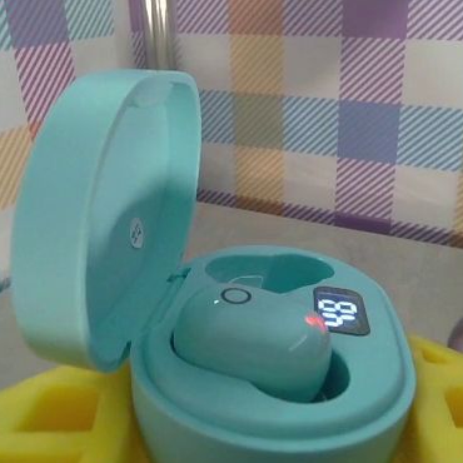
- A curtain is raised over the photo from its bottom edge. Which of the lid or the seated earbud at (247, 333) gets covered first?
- the seated earbud
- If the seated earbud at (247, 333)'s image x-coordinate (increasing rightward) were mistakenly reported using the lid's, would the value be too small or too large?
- too small
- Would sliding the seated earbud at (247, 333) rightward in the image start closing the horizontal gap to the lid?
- no
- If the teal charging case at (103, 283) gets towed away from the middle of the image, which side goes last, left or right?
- right
